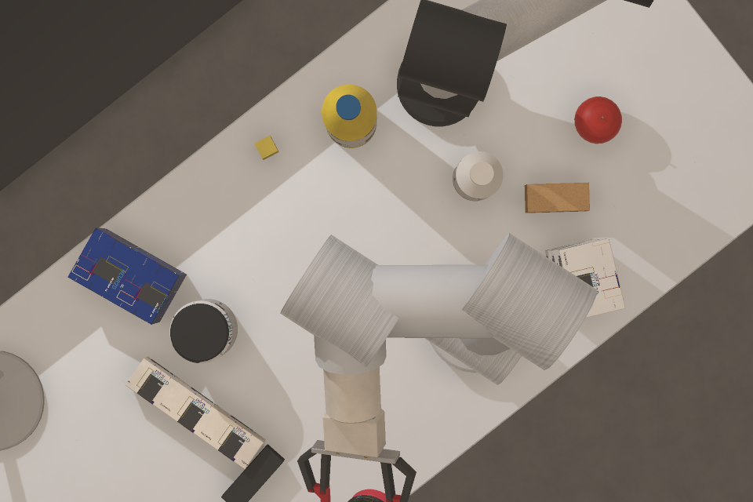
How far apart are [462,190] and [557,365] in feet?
0.94

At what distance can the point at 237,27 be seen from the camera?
290.2 centimetres

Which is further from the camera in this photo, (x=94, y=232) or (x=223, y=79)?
(x=223, y=79)

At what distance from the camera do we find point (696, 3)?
9.521 feet

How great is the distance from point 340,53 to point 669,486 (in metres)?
1.33

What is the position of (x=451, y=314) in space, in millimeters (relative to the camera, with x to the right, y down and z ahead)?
(79, 67, 1539)

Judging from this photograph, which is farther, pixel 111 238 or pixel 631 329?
pixel 631 329

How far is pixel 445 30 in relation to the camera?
4.998 feet

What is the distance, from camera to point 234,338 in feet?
6.42

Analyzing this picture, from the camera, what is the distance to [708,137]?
6.521 ft

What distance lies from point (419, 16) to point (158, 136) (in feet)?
4.78

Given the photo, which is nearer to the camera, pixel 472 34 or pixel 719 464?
pixel 472 34

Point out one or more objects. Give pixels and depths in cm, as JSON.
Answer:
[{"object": "box", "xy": [127, 275], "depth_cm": 191.1}, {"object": "bottle", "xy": [350, 115], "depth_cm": 177.5}]

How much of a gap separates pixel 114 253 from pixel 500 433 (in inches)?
47.45

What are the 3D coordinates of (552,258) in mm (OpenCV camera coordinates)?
(231, 10, 1921)

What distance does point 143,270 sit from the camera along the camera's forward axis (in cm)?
191.1

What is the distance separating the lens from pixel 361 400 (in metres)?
1.61

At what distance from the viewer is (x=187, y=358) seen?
6.179 feet
